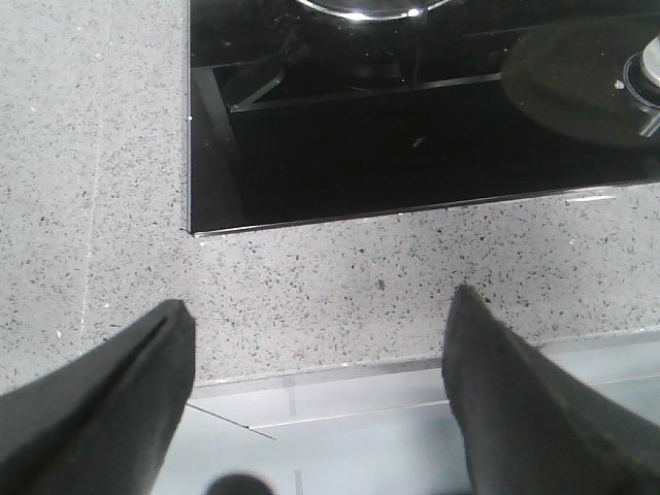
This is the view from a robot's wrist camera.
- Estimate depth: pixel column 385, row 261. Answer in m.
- 0.297 metres
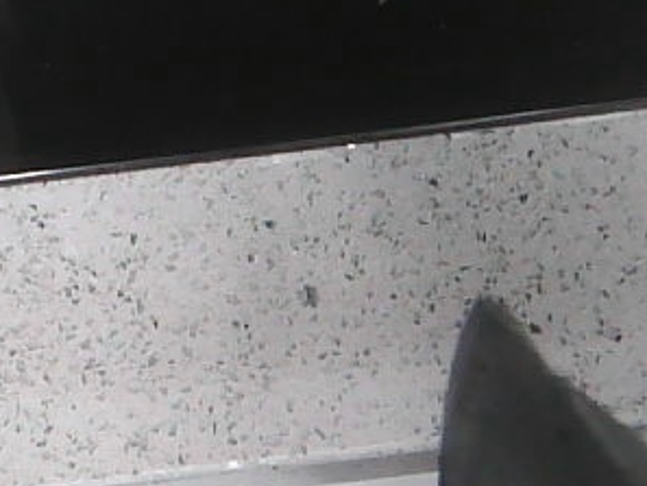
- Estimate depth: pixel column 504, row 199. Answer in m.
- 0.307 metres
